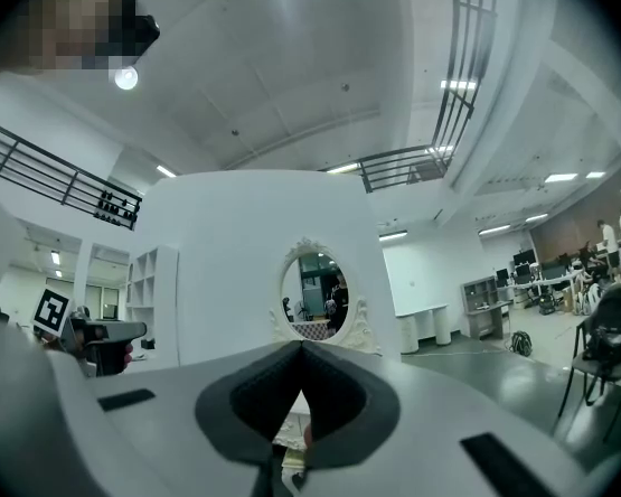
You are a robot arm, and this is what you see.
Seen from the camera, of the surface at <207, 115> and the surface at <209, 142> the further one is the surface at <209, 142>.
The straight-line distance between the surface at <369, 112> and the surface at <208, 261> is 528 cm.
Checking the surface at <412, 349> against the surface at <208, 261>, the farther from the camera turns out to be the surface at <412, 349>.
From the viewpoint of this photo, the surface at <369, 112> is 389 cm away.
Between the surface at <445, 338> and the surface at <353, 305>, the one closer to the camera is the surface at <353, 305>.
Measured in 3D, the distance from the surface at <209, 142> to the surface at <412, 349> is 721 cm.
